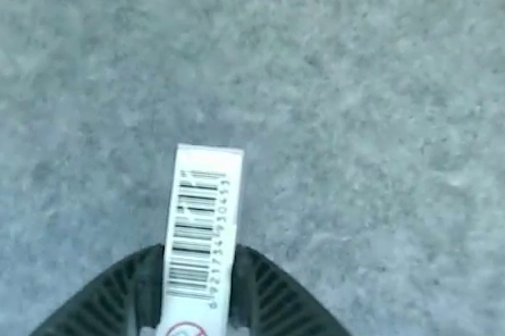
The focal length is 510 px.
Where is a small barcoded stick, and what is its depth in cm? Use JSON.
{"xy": [208, 220], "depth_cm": 12.7}
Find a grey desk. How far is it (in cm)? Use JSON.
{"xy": [414, 61], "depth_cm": 15.3}
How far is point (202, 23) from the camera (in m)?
0.165
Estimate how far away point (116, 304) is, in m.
0.107
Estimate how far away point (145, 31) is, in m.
0.168
